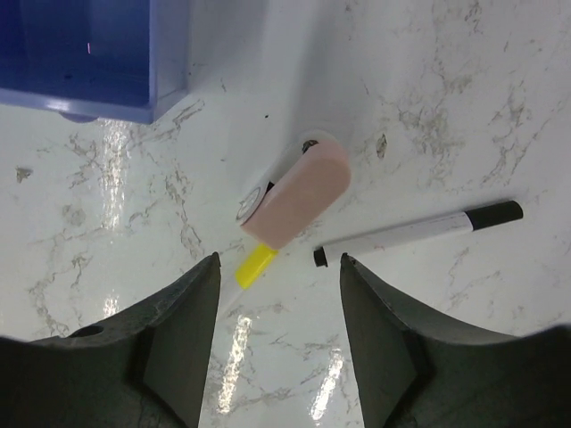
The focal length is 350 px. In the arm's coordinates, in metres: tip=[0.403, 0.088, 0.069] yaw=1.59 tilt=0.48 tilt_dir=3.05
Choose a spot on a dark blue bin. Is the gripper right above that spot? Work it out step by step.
Dark blue bin: pixel (87, 58)
Spot straight below the gripper: (276, 235)
Error right in the picture ≈ -0.085 m
Error up in the picture ≈ 0.082 m
Picture right, in the arm's axes = (cos(yaw), sin(yaw)) = (cos(1.59), sin(1.59)) = (-0.019, 1.000)
Picture up, in the arm's axes = (-sin(yaw), cos(yaw)) = (-1.000, -0.019)
Move = error right × picture right + error up × picture up = -0.085 × (-0.019, 1.000) + 0.082 × (-1.000, -0.019) = (-0.080, -0.087) m
Target = tip + move = (0.403, 0.088) + (-0.080, -0.087) = (0.323, 0.001) m
Distance to move = √((-0.080)² + (-0.087)²) = 0.118 m
Lined up (within 0.02 m)? 0.118 ≥ 0.02, so no
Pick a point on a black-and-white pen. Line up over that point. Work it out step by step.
Black-and-white pen: pixel (459, 223)
Spot straight below the gripper: (276, 235)
Error right in the picture ≈ 0.106 m
Error up in the picture ≈ -0.006 m (measured in the arm's xy plane; from this camera angle, the point appears above the landing spot)
Picture right, in the arm's axes = (cos(yaw), sin(yaw)) = (cos(1.59), sin(1.59)) = (-0.019, 1.000)
Picture up, in the arm's axes = (-sin(yaw), cos(yaw)) = (-1.000, -0.019)
Move = error right × picture right + error up × picture up = 0.106 × (-0.019, 1.000) + (-0.006) × (-1.000, -0.019) = (0.004, 0.106) m
Target = tip + move = (0.403, 0.088) + (0.004, 0.106) = (0.407, 0.194) m
Distance to move = √(0.004² + 0.106²) = 0.106 m
Lined up before moving (within 0.02 m)? 0.106 ≥ 0.02, so no
